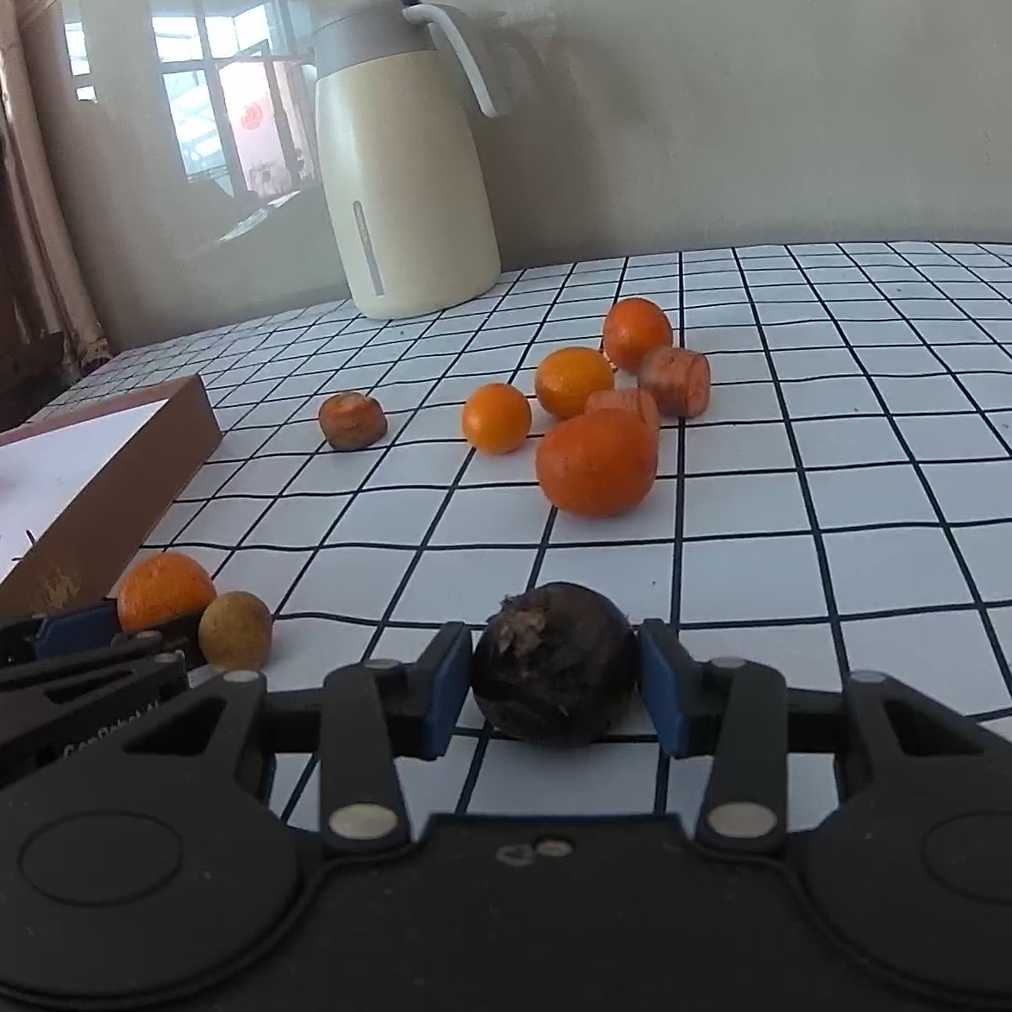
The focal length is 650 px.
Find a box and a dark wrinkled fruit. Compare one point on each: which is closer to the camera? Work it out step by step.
Box: pixel (32, 517), depth ≈ 32.8 cm
Dark wrinkled fruit: pixel (553, 673), depth ≈ 12.4 cm
Depths: 12.4 < 32.8
Closer: dark wrinkled fruit
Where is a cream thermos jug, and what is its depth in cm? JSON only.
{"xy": [400, 163], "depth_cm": 44.0}
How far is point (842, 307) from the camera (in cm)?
37.6
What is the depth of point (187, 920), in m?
0.04
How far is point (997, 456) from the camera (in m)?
0.22
